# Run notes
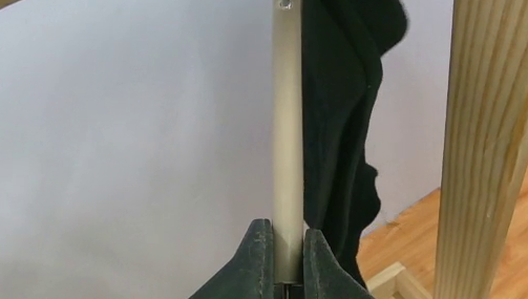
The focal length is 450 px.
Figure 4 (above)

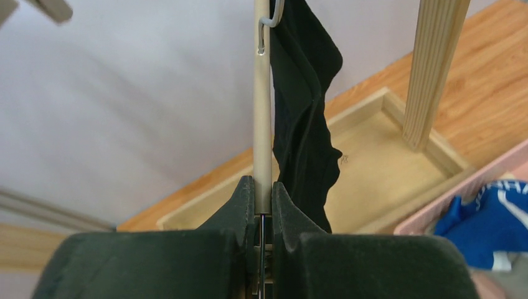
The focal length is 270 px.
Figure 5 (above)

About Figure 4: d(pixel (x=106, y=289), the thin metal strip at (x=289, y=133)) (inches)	16.7
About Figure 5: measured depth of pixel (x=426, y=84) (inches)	13.9
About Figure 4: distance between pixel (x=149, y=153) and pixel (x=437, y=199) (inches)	17.7
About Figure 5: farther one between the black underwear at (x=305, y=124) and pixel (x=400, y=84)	pixel (x=400, y=84)
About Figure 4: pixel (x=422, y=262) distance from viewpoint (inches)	23.9
